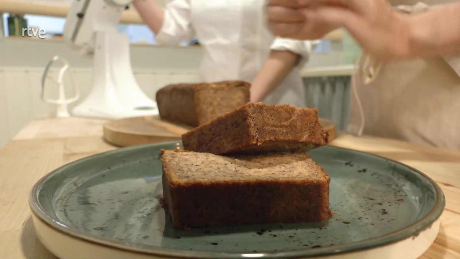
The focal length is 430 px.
The maximum extent of the slice of banana bread near (243, 189) is roughly 10.8 cm.
The green ceramic plate near (149, 229) appears at a camera distance of 26.2 cm.
Measured from the camera, the closer of the wooden cutting board near (160, 131) and the slice of banana bread near (243, 189) is the slice of banana bread.
Between the slice of banana bread near (243, 189) and the wooden cutting board near (160, 131), the distance is 26.2 cm.
The true length of the wooden cutting board near (160, 131), not its pixel size, is 27.8 cm.
The physical length of the green ceramic plate near (149, 229) comes to roughly 26.7 cm.
